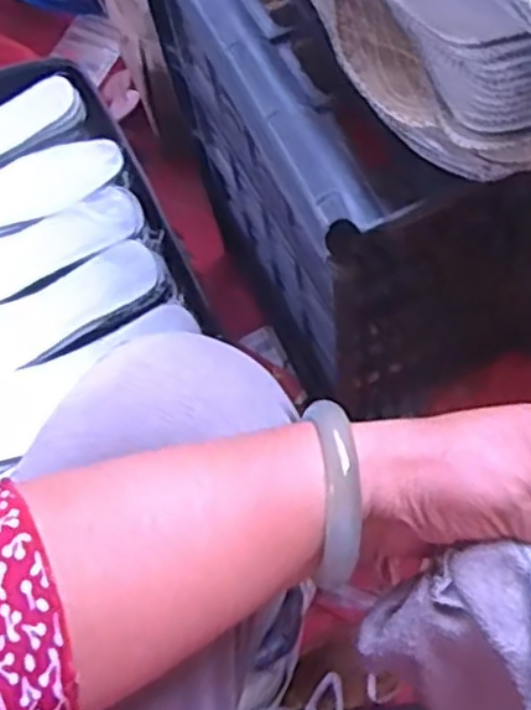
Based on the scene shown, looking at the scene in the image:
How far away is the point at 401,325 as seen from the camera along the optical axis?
0.64 meters

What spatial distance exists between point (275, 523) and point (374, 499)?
40 mm

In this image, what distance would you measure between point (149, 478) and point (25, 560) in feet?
0.17

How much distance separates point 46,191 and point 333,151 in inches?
18.04

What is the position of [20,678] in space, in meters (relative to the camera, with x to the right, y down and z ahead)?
(-0.083, 0.110, 0.300)

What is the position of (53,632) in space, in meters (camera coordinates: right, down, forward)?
(-0.073, 0.096, 0.303)

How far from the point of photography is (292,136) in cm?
43.5

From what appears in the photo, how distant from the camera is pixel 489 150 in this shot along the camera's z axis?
1.218 ft

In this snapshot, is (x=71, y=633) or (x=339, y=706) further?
(x=339, y=706)

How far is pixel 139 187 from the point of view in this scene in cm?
77.4

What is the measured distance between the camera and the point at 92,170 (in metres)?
0.82

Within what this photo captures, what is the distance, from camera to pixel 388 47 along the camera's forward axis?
41.6 centimetres

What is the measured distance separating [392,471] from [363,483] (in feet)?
0.04

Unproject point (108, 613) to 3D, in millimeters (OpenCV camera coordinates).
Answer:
(-55, 91, 305)

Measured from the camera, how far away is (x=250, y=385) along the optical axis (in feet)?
1.33

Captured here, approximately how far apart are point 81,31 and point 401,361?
634mm

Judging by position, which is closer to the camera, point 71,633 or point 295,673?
point 71,633

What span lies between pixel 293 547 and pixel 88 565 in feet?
0.25

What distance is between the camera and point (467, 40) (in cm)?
36.0

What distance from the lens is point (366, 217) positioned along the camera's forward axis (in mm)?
411
